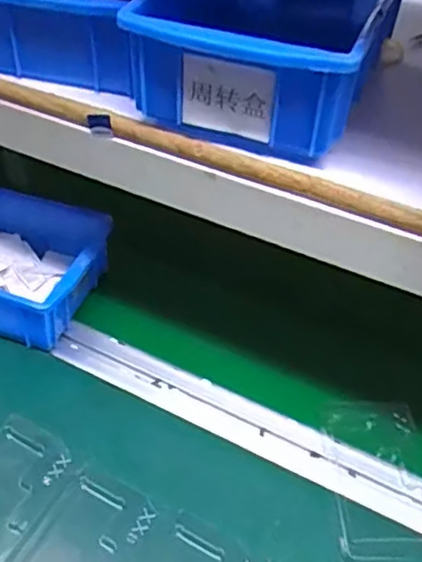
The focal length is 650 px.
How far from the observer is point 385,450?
0.509 meters

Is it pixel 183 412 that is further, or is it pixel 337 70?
pixel 183 412

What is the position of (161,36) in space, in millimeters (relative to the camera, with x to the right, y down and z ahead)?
(-27, -130, 346)

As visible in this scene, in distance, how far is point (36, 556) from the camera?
0.432 metres

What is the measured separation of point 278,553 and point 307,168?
259mm

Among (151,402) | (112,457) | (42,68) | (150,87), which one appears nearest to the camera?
(150,87)

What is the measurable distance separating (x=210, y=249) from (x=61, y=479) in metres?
0.404

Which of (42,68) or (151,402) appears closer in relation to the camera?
(42,68)

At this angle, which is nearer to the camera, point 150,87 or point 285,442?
point 150,87

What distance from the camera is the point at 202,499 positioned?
1.540 feet

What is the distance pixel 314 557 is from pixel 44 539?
0.611ft

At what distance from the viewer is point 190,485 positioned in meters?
0.477

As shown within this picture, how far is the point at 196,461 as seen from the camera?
49.4 centimetres

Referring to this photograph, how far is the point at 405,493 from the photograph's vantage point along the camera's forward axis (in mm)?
488

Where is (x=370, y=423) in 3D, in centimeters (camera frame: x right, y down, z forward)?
(12.5, 11.3, 52.1)

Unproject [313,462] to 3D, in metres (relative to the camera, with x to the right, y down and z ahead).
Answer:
(0.079, 0.141, 0.506)

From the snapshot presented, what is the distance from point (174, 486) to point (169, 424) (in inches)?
2.35

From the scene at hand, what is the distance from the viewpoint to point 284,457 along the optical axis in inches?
19.94

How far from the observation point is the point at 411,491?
489mm

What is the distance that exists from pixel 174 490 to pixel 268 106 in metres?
0.280

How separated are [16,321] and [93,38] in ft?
0.822

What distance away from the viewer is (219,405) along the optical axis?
540mm

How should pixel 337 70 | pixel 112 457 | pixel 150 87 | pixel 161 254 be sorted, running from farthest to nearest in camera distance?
1. pixel 161 254
2. pixel 112 457
3. pixel 150 87
4. pixel 337 70
